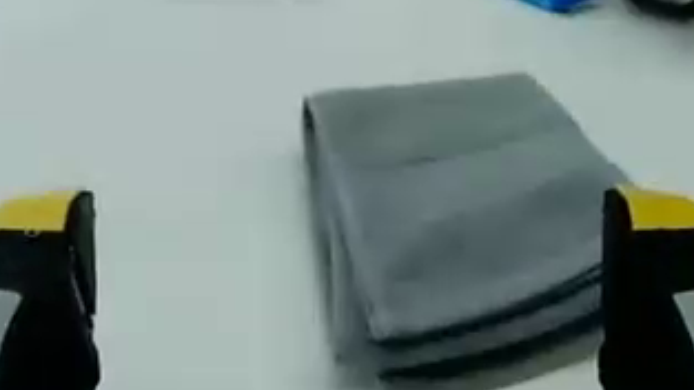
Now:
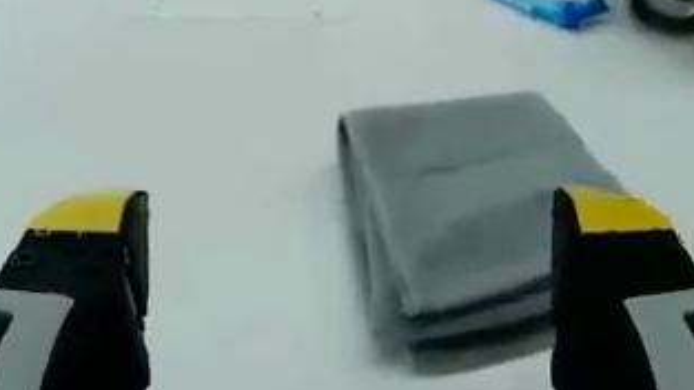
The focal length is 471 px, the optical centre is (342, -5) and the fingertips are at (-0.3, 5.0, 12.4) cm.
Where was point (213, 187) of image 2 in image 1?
[170, 176]
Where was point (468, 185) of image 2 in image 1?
[452, 177]
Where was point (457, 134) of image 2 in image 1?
[440, 119]
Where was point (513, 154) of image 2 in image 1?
[504, 142]
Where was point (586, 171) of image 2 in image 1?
[588, 161]
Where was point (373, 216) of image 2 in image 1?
[337, 214]
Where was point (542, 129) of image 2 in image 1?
[535, 114]
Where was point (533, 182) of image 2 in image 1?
[530, 175]
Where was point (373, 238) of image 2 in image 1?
[337, 240]
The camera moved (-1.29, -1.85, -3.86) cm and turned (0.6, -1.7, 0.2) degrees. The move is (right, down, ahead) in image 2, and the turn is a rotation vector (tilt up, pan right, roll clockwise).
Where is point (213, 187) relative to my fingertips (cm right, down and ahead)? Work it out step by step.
Same point in image 1: (170, 176)
Lens distortion: too large to triangulate
Depth ≈ 30.4 cm
Right of the camera ≈ -9.1 cm
Down from the camera ≈ 13.6 cm
From the fingertips = (right, down, depth) - fingertips = (-9.1, 13.6, 30.4) - (-0.3, 5.0, 12.4) = (-8.8, 8.6, 18.0) cm
Is that point where the fingertips would close? no
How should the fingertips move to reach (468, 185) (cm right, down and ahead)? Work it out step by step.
Same point in image 1: (452, 177)
Lens distortion: too large to triangulate
Depth ≈ 26.2 cm
Right of the camera ≈ 7.7 cm
Down from the camera ≈ 11.5 cm
From the fingertips = (right, down, depth) - fingertips = (7.7, 11.5, 26.2) - (-0.3, 5.0, 12.4) = (8.0, 6.5, 13.8) cm
Is that point where the fingertips would close? no
